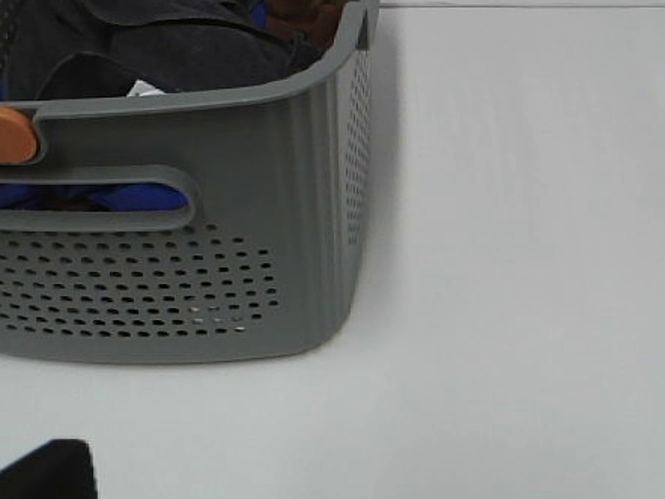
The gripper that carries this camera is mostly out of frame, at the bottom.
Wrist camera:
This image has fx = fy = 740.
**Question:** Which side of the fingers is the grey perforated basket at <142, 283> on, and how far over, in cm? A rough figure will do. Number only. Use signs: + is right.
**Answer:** -12

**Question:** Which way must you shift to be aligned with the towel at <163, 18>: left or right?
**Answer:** left

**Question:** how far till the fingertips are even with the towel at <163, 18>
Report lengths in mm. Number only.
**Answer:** 413

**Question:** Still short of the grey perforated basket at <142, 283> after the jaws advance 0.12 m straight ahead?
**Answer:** Yes.

